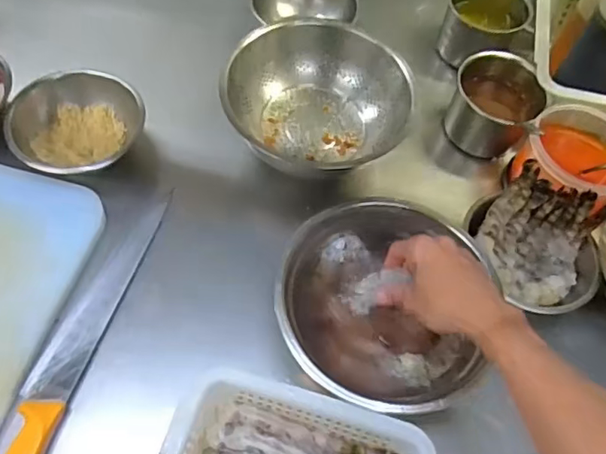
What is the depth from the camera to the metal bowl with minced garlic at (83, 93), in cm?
67.4
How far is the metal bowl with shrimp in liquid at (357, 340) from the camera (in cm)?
59.3
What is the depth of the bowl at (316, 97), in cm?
68.6
